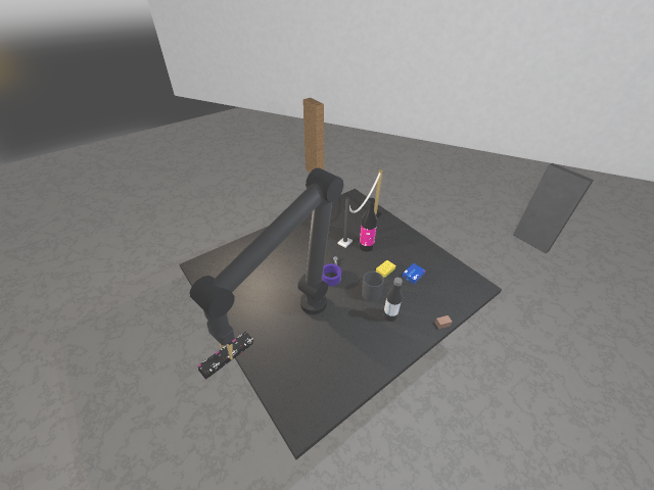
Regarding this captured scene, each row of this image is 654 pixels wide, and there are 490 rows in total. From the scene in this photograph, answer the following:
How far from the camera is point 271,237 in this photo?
103.2 centimetres

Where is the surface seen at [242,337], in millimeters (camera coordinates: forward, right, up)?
(1197, -298, -327)

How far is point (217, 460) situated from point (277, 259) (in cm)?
111.1

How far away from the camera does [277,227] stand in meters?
1.04

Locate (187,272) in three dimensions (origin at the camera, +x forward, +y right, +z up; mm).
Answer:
(1639, -676, -131)

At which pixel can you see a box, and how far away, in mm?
[413,273], 1610 mm

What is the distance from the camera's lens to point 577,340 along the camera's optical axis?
91.56 inches

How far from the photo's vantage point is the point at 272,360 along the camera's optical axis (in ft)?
4.27

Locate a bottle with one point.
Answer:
(393, 301)

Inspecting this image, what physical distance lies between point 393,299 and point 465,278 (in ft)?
1.61

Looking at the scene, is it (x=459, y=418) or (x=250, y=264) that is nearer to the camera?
(x=250, y=264)

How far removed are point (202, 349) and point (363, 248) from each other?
131.8 cm

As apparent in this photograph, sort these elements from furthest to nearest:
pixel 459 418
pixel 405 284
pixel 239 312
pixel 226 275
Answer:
pixel 459 418 → pixel 405 284 → pixel 239 312 → pixel 226 275

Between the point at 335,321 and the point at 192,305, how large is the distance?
4.909ft

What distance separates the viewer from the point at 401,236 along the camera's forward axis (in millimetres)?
1847

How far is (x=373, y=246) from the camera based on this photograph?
1.76 meters

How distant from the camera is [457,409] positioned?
77.88 inches

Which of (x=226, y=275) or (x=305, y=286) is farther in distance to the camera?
(x=305, y=286)

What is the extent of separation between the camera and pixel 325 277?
1.56 metres
